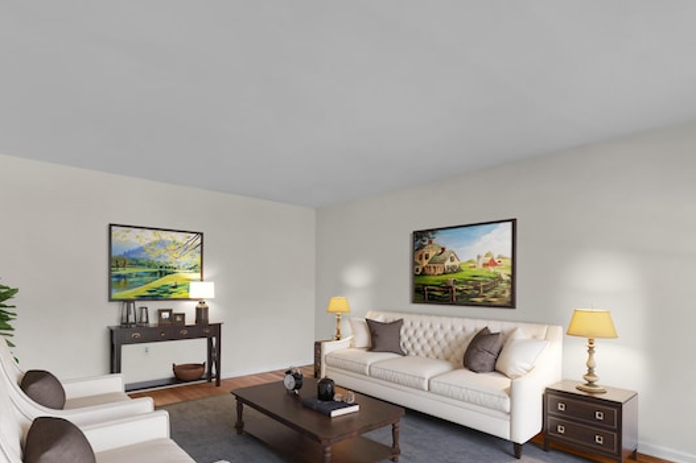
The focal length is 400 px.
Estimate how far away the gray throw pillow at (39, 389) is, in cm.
231.2
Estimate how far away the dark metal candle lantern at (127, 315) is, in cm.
460.9
